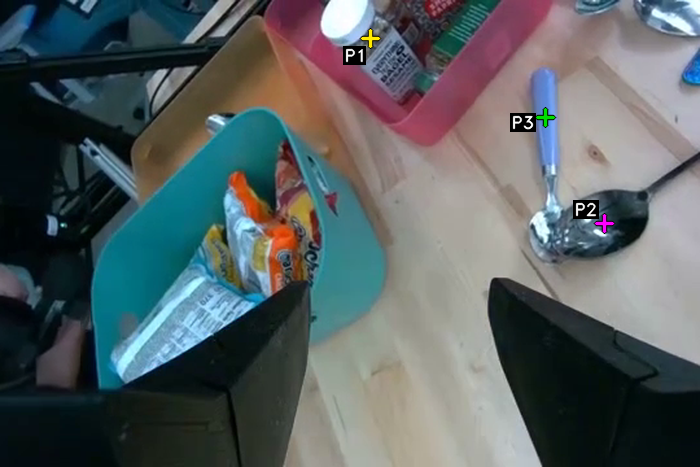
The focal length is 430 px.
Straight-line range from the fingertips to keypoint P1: 11.3 inches.
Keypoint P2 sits 9.0 inches from the gripper's fingertips.
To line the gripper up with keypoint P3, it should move 5.0 inches to the right and 0.9 inches up.
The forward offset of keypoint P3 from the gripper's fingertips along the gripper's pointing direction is 9.8 inches.
